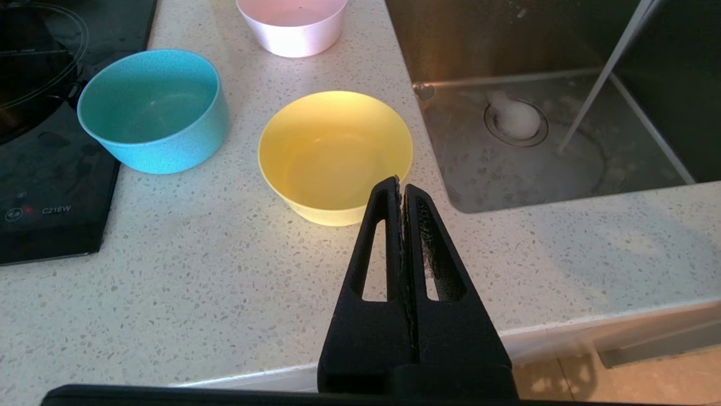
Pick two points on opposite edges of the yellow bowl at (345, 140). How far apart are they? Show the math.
Real size: about 12.0 cm
Endpoints: (284, 201), (384, 102)
Size in the image = sqrt((384 - 284)^2 + (201 - 102)^2) = 141 px
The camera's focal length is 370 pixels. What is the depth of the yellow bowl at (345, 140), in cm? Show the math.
Distance = focal length * real size / size in the image = 370 * 12.0 / 141 = 31.5 cm
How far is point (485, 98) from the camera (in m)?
0.657
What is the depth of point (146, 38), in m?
0.416
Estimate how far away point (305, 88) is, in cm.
38.1
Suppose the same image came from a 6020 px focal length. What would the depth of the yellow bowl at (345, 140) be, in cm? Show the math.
Distance = focal length * real size / size in the image = 6020 * 12.0 / 141 = 512.3 cm
